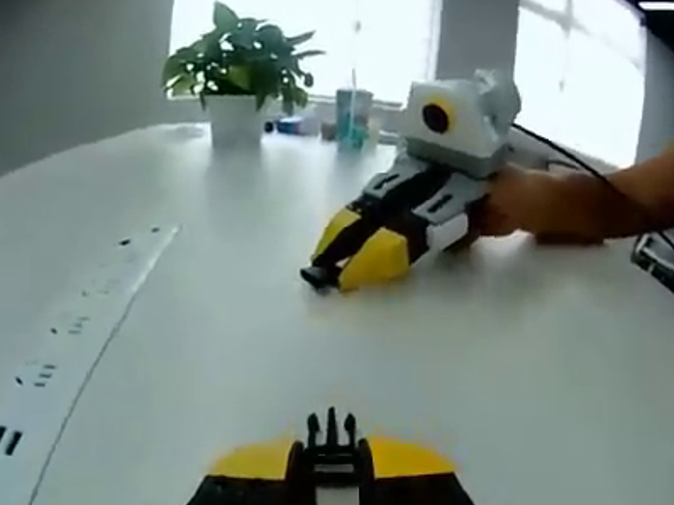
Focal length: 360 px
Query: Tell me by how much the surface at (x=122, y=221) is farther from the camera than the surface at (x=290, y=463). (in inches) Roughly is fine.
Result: 9 inches
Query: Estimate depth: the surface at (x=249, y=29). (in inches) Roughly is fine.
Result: 29 inches
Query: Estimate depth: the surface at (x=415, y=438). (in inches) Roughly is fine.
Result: 5 inches
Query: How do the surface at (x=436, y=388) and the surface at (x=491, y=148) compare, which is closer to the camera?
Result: The surface at (x=436, y=388)
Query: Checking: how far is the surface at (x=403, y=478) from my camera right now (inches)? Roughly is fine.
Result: 3 inches
